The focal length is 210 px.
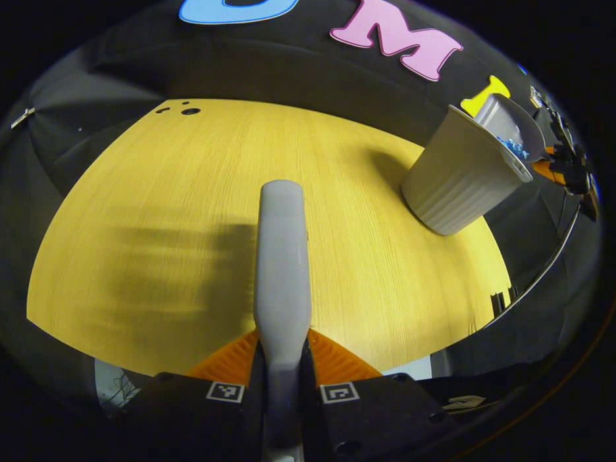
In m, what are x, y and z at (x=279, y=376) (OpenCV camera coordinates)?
(-0.012, 0.087, 0.086)

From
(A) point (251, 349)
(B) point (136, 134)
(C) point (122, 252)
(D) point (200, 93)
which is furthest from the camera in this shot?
(D) point (200, 93)

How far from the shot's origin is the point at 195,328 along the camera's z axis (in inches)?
6.70

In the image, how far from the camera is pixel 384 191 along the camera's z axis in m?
0.407

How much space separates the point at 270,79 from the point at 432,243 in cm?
61.8

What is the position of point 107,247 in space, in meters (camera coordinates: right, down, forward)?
(-0.252, 0.022, 0.176)

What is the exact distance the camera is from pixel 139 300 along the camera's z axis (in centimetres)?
16.2

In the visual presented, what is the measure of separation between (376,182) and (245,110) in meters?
0.407

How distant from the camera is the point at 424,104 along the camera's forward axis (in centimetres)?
49.5

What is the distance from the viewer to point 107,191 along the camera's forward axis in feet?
0.710

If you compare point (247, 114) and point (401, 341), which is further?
point (247, 114)

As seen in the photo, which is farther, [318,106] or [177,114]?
[318,106]

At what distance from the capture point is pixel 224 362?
0.265ft

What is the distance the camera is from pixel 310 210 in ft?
1.036

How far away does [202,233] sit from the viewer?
0.769ft

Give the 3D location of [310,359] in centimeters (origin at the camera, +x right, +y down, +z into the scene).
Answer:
(0.4, 7.7, 9.2)

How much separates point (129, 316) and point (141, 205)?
0.572ft

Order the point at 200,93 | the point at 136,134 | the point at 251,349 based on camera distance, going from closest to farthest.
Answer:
the point at 251,349 → the point at 136,134 → the point at 200,93

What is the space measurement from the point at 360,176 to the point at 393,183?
8.9cm

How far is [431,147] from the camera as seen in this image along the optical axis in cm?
33.1

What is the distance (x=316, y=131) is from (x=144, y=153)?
0.404 m

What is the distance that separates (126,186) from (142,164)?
66 mm
